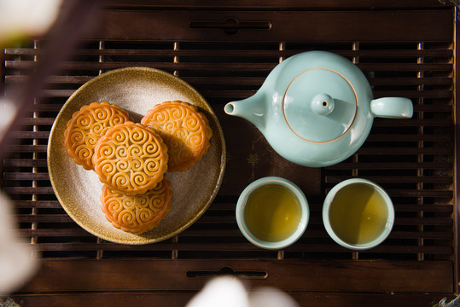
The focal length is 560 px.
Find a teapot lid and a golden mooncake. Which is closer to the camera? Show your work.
Teapot lid: pixel (320, 105), depth: about 44.4 cm
Golden mooncake: pixel (131, 159), depth: about 51.2 cm
Compare the depths: 44.4 < 51.2
Closer: teapot lid
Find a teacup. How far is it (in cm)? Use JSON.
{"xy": [272, 212], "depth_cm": 54.7}
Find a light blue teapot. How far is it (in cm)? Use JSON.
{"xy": [317, 109], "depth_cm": 44.9}
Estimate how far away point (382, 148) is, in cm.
55.9
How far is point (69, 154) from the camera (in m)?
0.540
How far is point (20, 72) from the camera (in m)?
0.565
